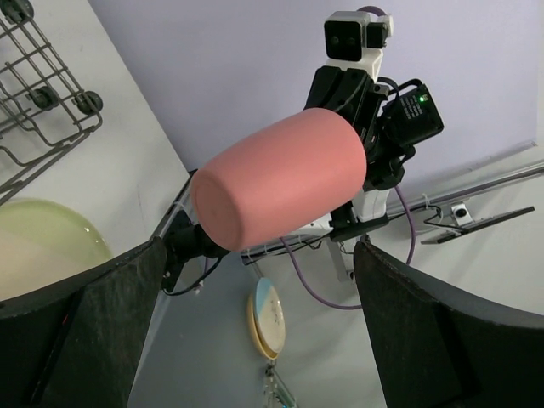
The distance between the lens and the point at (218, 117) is 82.3 centimeters.
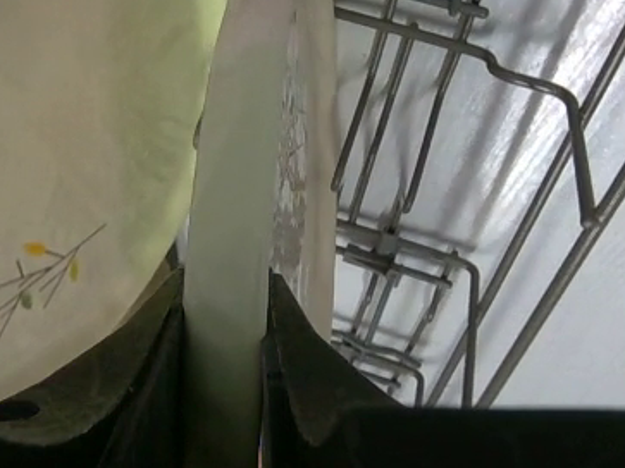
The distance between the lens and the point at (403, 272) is 33.5 centimeters.
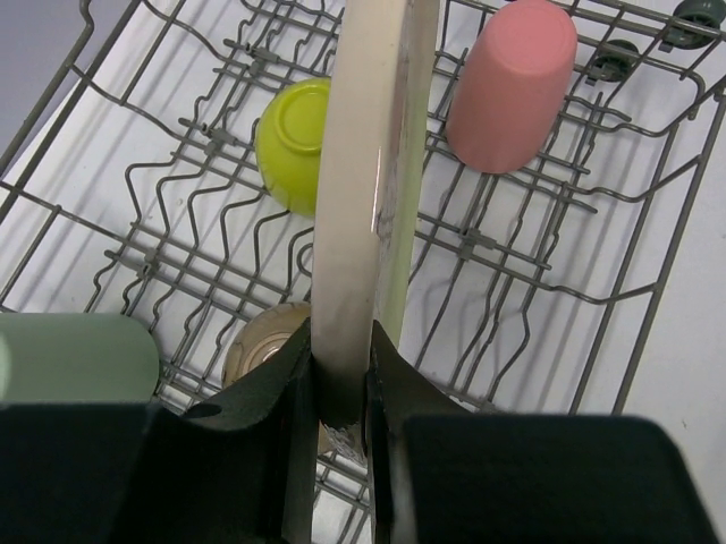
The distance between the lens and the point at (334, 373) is 11.1 centimeters.
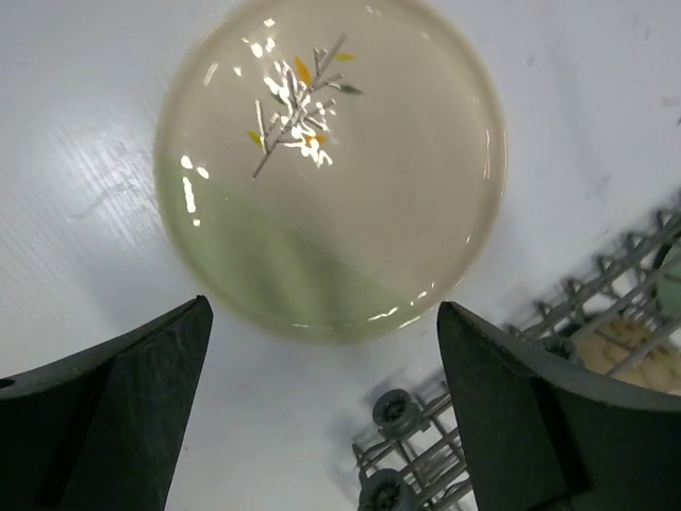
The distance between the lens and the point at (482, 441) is 10.4 centimeters.
